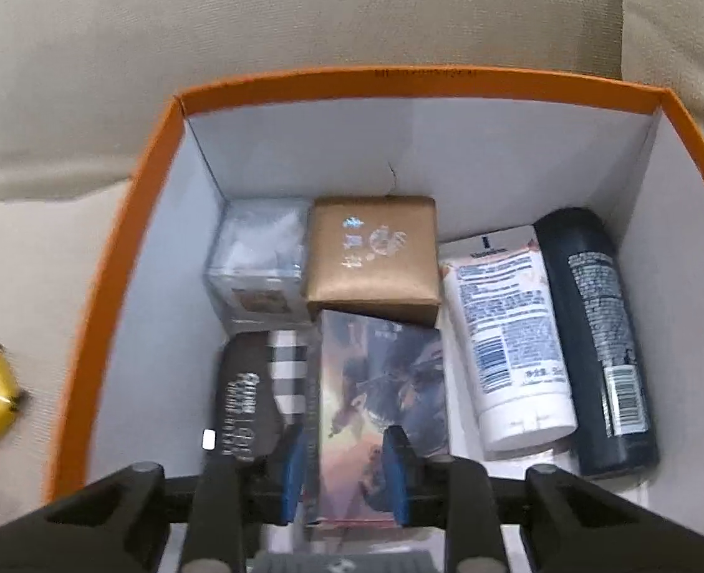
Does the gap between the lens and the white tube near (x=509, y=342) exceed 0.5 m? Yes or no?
no

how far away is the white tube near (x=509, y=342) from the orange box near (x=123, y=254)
The distance is about 0.17 m.

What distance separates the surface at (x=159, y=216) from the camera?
Estimated at 0.17 m.

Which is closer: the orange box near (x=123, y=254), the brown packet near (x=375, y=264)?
Looks like the orange box.

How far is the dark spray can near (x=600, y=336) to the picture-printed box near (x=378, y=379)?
Looks like 0.11 m.

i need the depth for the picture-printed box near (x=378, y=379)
Around 0.19 m.

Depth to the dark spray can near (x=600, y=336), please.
That's 0.20 m.

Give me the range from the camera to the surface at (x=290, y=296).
0.22 m from the camera.

